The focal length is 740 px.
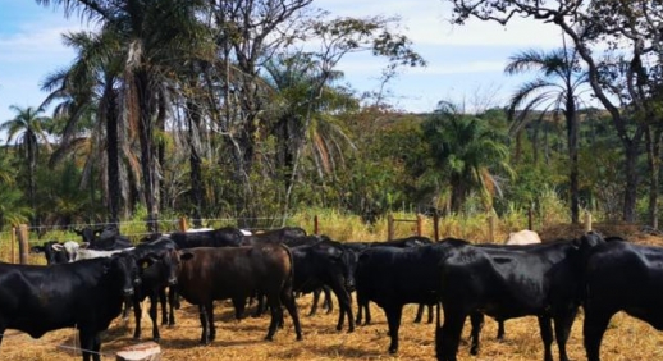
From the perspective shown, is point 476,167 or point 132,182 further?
point 132,182

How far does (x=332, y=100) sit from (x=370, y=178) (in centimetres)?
485

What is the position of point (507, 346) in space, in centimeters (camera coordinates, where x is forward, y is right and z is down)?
(957, 228, 215)

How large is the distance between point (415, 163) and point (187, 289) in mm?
22558

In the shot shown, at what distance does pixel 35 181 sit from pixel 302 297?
113 feet

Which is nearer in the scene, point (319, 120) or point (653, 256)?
point (653, 256)

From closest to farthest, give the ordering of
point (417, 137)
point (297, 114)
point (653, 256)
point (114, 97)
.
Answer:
point (653, 256) → point (114, 97) → point (297, 114) → point (417, 137)

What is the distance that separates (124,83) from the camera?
2048 centimetres

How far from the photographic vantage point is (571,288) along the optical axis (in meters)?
8.35

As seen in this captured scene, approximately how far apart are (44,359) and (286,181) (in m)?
16.8

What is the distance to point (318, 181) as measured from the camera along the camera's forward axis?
28.6 m

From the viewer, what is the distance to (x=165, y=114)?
899 inches

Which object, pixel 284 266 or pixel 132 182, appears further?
pixel 132 182

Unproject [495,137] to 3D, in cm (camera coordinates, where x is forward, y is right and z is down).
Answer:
(3122, 694, -181)

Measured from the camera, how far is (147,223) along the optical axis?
21.3 metres

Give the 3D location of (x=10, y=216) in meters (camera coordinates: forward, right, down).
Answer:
(39.75, -17.19, 1.96)

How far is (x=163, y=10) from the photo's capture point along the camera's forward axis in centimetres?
2132

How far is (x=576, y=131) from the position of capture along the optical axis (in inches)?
924

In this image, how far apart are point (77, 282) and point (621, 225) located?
1466 centimetres

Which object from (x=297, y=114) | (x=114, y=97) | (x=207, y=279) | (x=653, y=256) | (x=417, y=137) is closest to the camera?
(x=653, y=256)

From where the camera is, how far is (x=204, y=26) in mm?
21984

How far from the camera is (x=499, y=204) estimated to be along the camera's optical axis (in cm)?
3364

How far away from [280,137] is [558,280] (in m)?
19.8
